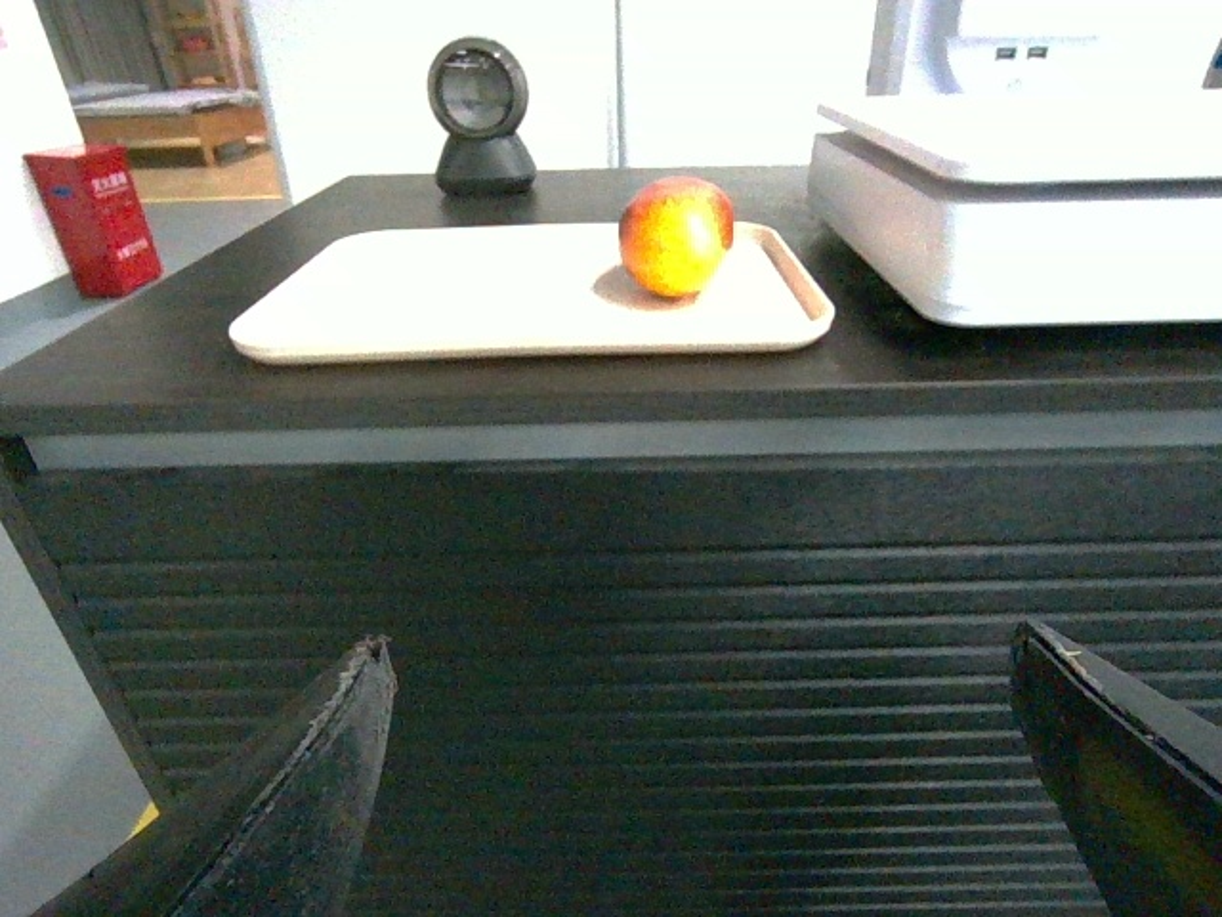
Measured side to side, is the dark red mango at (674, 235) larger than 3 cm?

Yes

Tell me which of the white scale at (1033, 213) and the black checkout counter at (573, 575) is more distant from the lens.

The black checkout counter

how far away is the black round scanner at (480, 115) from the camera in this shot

715 mm

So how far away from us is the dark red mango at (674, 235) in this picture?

402 mm

